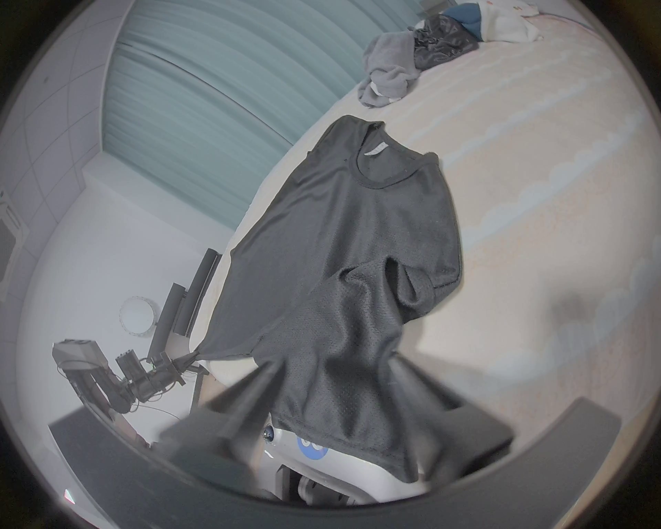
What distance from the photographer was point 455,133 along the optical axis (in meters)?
0.128

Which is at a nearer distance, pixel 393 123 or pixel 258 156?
pixel 393 123

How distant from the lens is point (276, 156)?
153.6cm

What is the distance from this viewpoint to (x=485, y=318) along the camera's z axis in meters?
0.070

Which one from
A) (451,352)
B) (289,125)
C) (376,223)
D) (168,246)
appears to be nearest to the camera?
(451,352)

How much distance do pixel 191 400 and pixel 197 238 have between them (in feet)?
6.963

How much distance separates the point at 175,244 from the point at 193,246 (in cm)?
24.4

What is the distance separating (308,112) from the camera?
1.182 m

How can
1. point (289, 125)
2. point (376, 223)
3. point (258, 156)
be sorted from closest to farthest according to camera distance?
point (376, 223), point (289, 125), point (258, 156)

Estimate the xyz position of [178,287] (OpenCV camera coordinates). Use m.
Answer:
(-1.806, 0.268, 1.712)

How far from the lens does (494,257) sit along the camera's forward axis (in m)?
0.076

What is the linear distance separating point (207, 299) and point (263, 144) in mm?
1468

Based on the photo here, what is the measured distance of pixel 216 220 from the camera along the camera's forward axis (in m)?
2.327

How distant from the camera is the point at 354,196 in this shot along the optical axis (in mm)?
198

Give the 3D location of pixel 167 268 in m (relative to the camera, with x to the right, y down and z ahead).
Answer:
(-2.019, 0.041, 1.733)

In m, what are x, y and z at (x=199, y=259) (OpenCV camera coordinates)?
(-1.742, -0.066, 2.039)

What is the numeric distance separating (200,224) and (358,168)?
104.18 inches

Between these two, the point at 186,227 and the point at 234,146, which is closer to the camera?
the point at 234,146

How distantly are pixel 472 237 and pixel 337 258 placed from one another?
0.125 meters

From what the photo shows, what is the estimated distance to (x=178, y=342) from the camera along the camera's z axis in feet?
5.463

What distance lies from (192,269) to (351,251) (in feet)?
8.337

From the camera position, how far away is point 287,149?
146.8cm

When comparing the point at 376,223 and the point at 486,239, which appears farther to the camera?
the point at 376,223
